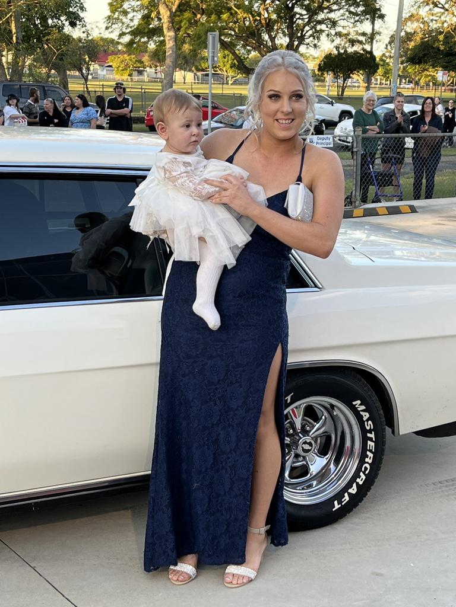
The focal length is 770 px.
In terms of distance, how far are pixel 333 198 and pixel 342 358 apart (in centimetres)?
80

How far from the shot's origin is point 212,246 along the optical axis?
8.62 ft

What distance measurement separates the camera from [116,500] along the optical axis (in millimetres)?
3793

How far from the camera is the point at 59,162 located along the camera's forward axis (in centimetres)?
293

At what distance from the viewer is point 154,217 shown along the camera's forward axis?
264cm

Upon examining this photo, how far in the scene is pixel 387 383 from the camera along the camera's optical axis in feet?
11.2

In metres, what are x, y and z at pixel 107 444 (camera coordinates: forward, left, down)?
(2.99, 0.47, 0.55)

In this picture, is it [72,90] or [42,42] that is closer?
[42,42]

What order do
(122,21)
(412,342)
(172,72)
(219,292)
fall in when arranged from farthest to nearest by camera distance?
(122,21)
(172,72)
(412,342)
(219,292)

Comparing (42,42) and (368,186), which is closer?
(368,186)

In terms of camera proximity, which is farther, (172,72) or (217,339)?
(172,72)

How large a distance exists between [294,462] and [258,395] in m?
0.79

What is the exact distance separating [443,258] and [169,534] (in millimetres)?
1863

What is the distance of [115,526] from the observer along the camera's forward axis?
3525 mm

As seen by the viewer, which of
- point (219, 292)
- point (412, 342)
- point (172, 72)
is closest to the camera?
point (219, 292)

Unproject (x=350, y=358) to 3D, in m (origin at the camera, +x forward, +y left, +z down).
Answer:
(3.27, -0.52, 0.24)

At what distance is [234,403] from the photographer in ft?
9.36

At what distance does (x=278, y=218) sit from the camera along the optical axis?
2639mm

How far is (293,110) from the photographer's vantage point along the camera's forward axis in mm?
2744

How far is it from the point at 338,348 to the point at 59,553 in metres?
1.48

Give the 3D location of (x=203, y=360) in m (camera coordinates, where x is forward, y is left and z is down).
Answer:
(2.80, 0.09, 0.21)

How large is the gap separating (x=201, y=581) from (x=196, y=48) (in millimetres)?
34816

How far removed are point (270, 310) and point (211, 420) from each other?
0.47 m
